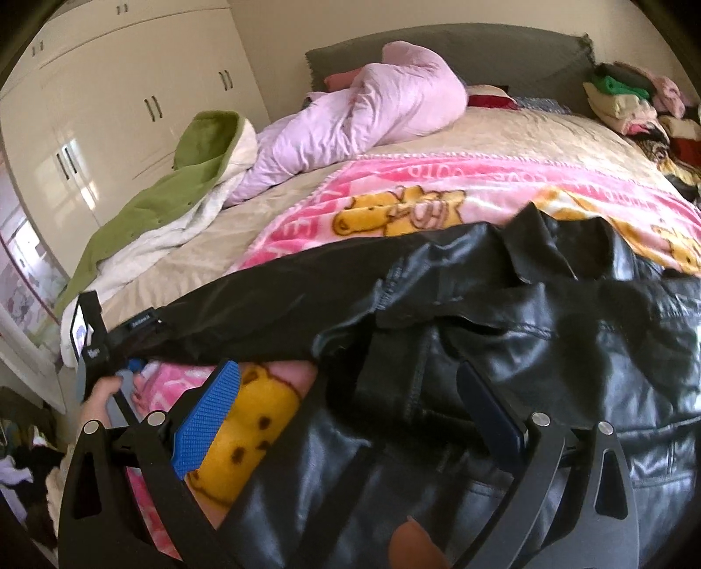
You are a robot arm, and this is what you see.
depth to the black leather jacket seen at (504, 350) (mm) = 177
camera-to-spot at (299, 163) distance (mm) = 693
range to the spot at (261, 107) (mm) = 2186
the spot at (413, 341) distance from lens (mm) = 192
sensor-to-spot at (238, 472) distance (mm) = 164
estimated depth of the spot at (360, 167) (mm) = 588
camera range to the spot at (187, 87) (mm) = 1432
